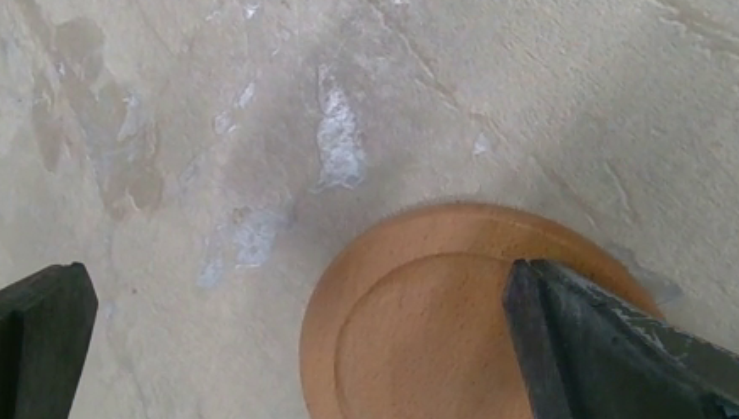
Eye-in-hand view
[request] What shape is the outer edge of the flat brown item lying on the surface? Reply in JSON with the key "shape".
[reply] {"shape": "round"}
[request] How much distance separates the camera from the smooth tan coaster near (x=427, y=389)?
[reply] 17.6 cm
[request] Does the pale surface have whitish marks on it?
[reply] Yes, it has several whitish marks.
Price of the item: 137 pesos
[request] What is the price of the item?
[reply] 137 pesos
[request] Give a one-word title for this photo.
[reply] Coaster
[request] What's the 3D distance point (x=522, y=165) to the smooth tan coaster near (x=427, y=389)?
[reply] 5.8 cm
